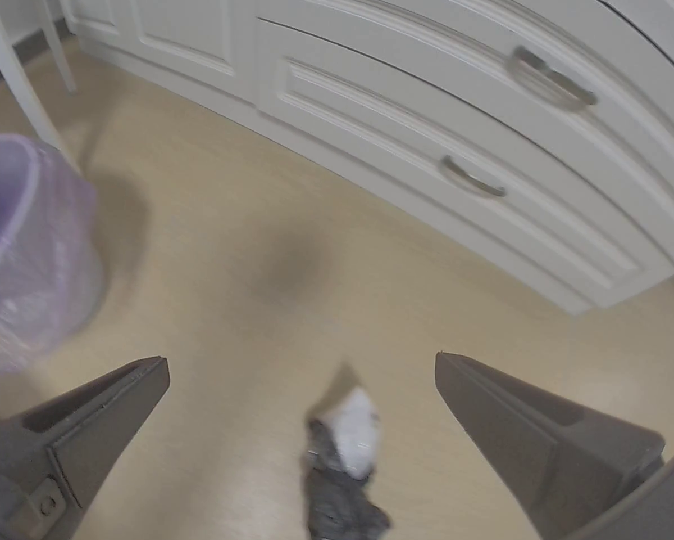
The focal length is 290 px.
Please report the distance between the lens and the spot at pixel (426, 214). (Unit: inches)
I'd say 21.2 inches.
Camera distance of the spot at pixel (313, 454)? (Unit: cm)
It's roughly 34.3 centimetres from the lens.
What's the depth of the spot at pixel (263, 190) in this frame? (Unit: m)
The spot at pixel (263, 190) sits about 0.514 metres away.
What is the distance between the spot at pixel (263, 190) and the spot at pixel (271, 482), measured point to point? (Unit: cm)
Roughly 46.8 centimetres in a straight line.
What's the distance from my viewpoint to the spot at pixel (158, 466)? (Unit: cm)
Approximately 31.8 centimetres.
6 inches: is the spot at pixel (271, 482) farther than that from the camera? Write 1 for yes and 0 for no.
1
